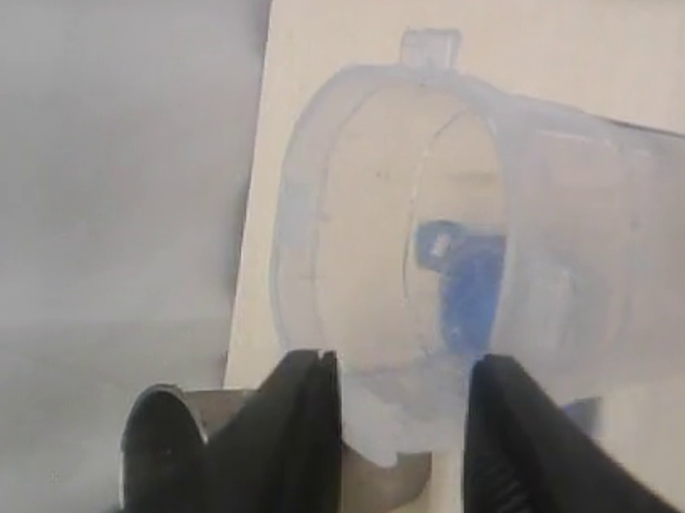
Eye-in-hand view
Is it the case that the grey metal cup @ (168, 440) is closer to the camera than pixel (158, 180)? Yes.
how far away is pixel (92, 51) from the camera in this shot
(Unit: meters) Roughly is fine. Approximately 0.47 m.
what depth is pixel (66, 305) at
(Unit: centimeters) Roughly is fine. Approximately 49 cm.
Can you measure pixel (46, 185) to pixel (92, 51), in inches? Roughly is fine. Approximately 3 in.
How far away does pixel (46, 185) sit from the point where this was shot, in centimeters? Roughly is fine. Approximately 47 cm.
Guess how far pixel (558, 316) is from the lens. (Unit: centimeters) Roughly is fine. Approximately 16 cm.
